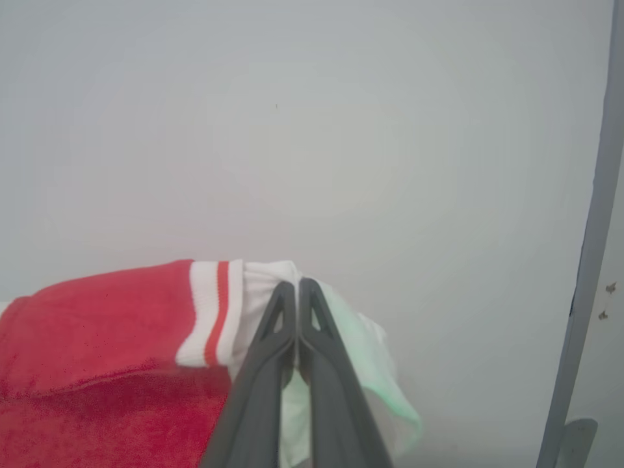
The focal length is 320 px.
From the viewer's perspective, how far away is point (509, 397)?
1.184 feet

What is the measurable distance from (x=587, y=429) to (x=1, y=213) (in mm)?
709

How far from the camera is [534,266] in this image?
0.301 m

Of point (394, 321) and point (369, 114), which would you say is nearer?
point (369, 114)

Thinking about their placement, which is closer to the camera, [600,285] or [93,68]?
[93,68]

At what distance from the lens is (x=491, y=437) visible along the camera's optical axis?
384mm

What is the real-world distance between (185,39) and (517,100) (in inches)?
10.40

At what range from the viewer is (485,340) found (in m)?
0.332

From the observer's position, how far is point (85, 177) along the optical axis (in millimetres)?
287

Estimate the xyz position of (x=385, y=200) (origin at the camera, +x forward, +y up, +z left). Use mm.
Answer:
(280, 29, -63)

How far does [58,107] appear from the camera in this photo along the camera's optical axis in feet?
0.870

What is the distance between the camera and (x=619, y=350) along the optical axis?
0.370 metres

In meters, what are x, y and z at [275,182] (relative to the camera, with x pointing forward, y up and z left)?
(0.278, 0.045, 0.032)

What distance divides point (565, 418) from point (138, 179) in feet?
1.778

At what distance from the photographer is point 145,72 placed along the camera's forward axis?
10.00 inches

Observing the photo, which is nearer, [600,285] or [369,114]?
[369,114]

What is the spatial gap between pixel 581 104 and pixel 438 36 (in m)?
0.125

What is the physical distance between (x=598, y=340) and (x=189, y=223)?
0.449 metres

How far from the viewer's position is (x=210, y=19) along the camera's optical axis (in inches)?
9.63

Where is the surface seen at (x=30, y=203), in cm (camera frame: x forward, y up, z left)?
(29.2, 3.0, 27.7)

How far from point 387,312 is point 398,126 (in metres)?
0.174
